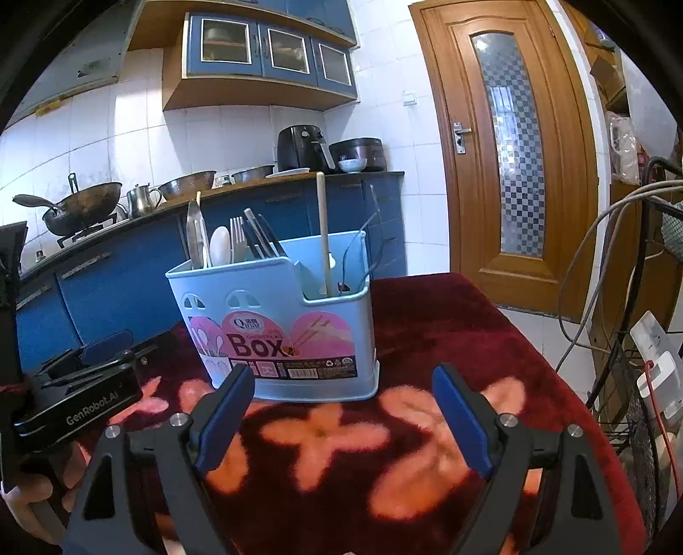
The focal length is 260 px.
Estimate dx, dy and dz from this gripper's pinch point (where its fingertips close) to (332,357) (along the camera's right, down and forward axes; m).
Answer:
(-0.010, 0.015, 0.086)

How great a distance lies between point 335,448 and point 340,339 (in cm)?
8.7

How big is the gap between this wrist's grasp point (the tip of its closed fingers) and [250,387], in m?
0.048

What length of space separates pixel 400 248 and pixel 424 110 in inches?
34.29

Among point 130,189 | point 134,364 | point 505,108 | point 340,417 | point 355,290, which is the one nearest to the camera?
point 134,364

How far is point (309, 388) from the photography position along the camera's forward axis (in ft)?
0.760

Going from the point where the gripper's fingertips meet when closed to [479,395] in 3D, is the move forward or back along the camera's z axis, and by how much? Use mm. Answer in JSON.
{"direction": "back", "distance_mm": 46}

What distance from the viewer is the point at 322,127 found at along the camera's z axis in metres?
1.562

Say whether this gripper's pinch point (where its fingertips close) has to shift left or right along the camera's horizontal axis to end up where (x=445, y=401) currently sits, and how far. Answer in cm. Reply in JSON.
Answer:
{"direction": "right", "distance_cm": 4.2}

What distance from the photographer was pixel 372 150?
1278 millimetres

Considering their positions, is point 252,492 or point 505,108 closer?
point 252,492

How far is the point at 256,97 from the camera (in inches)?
40.05

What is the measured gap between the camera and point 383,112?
4.289 ft

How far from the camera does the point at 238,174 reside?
1.026 m

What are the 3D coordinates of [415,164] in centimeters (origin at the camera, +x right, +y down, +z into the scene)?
(42.6, -77.5, 135.9)

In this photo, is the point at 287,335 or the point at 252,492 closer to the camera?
the point at 252,492

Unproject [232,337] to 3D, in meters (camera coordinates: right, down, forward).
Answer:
(-0.099, 0.037, 0.218)

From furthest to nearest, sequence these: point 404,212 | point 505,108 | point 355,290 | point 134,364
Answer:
point 404,212
point 505,108
point 355,290
point 134,364

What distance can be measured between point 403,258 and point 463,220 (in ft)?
1.513

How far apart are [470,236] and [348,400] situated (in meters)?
1.392

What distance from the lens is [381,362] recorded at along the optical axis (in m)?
0.277

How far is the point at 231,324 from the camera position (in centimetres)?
21.2

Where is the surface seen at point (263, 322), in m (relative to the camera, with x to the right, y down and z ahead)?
(-0.064, 0.022, 0.205)

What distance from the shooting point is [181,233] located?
1.955ft

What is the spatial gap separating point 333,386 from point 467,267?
4.704 feet

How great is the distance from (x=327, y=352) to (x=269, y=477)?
11.3cm

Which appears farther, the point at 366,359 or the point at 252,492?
the point at 366,359
